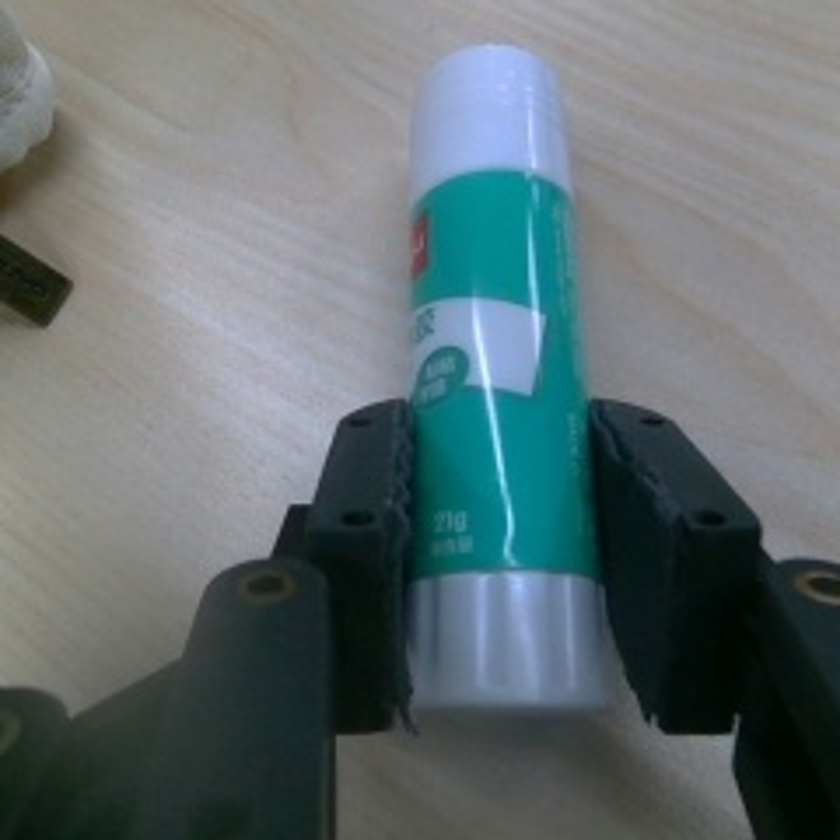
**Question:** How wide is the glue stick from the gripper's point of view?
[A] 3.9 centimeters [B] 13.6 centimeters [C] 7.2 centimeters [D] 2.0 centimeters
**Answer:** [D] 2.0 centimeters

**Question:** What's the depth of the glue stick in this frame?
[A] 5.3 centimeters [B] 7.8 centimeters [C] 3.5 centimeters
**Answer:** [B] 7.8 centimeters

